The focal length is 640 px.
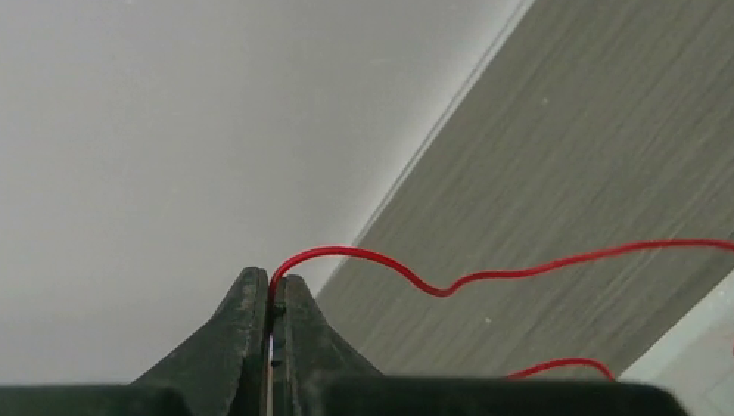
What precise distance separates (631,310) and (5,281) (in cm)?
46.0

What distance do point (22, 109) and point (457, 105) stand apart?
0.356 metres

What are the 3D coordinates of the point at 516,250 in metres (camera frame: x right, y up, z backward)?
(0.110, -0.032, -0.499)

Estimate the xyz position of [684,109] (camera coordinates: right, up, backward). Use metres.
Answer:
(0.202, 0.063, -0.440)

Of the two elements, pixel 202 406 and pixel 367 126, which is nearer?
pixel 202 406

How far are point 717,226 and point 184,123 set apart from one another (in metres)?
0.363

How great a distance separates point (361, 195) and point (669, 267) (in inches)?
10.74

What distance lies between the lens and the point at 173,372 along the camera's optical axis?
0.085m

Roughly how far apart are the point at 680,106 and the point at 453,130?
18.2 centimetres

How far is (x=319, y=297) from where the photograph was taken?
0.639 m

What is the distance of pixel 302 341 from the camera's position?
99 millimetres

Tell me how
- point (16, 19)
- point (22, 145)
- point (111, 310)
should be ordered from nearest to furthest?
1. point (16, 19)
2. point (22, 145)
3. point (111, 310)

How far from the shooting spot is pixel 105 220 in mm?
494

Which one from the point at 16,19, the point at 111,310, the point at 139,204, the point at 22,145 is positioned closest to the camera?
the point at 16,19

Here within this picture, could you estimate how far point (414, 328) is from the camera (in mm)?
546

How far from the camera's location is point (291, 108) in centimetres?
51.8

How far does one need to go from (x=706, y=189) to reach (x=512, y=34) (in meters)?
0.207

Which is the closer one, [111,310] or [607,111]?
[607,111]

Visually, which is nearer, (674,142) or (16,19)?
(16,19)

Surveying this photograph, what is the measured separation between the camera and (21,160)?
1.418 ft

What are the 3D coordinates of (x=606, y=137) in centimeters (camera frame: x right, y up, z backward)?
(16.5, 4.9, -47.1)

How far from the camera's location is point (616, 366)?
409 millimetres

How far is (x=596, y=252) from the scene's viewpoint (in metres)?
0.456
